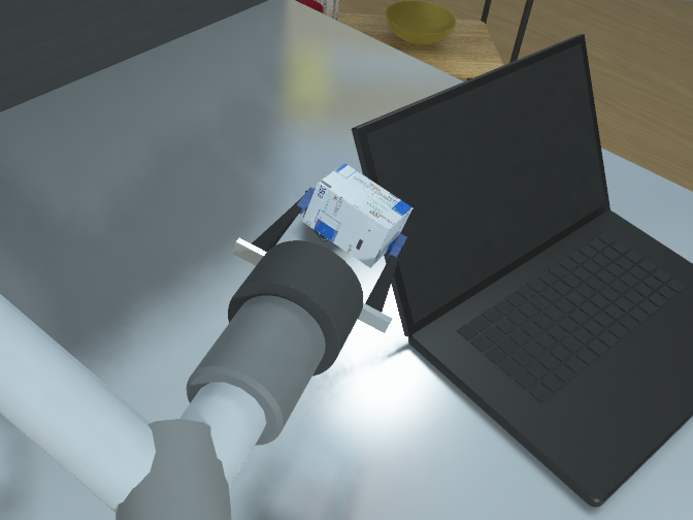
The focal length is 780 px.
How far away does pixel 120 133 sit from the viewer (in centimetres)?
99.4

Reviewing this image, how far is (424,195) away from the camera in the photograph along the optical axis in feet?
2.52

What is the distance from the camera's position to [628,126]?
7.515 feet

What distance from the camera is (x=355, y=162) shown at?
100.0cm

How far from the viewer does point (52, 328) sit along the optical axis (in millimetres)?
756

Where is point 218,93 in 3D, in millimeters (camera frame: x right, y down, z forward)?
(-179, -232, 1084)

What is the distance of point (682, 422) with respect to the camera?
73.5 cm

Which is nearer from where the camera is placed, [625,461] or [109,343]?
[625,461]

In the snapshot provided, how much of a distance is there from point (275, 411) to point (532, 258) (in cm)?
50.1

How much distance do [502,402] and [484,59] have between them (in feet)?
3.65

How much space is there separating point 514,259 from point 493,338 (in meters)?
0.12

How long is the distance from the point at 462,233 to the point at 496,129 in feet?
0.39

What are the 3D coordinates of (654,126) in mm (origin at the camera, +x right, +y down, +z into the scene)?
(914, -397, 2305)

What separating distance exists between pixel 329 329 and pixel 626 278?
485 mm

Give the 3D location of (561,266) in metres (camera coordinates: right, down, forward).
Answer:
(0.243, 0.008, 0.877)

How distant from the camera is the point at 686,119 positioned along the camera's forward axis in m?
2.35

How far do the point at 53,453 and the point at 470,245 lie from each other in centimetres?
51.3

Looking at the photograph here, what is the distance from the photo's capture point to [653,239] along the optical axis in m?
0.93

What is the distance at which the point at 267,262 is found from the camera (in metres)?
0.53
